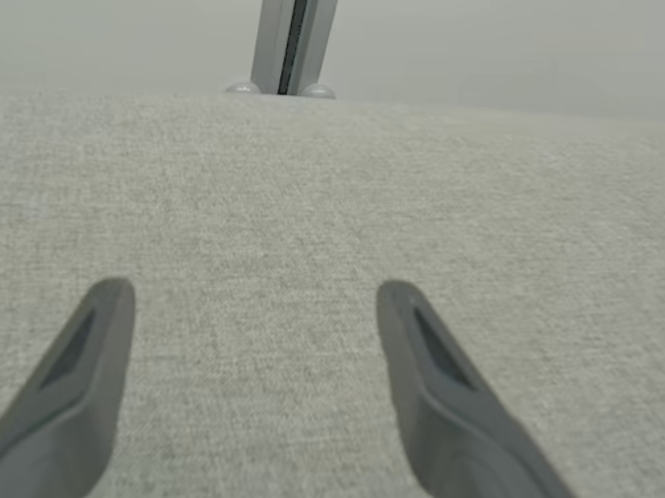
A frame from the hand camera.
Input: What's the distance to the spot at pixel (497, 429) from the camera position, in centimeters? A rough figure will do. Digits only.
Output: 8
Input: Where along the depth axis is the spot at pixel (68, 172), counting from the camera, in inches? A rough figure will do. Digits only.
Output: 8
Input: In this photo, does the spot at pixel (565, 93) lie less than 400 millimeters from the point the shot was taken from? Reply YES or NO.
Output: NO
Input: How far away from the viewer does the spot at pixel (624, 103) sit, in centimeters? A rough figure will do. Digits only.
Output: 76
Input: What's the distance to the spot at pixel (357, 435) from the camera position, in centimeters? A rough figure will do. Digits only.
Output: 15
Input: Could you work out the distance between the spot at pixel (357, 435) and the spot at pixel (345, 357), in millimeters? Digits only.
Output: 24
